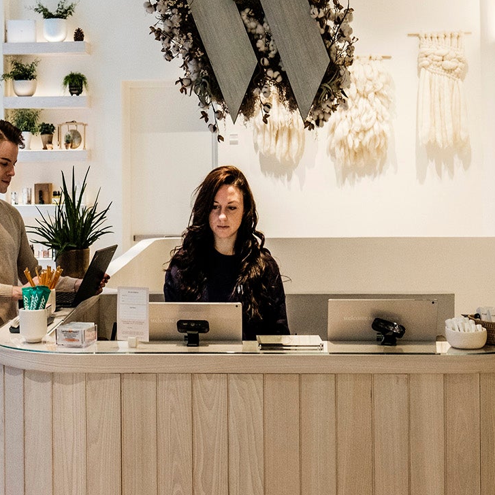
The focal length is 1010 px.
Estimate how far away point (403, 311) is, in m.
2.879
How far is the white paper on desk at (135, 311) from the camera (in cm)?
292.2
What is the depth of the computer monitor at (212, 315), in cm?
291.6
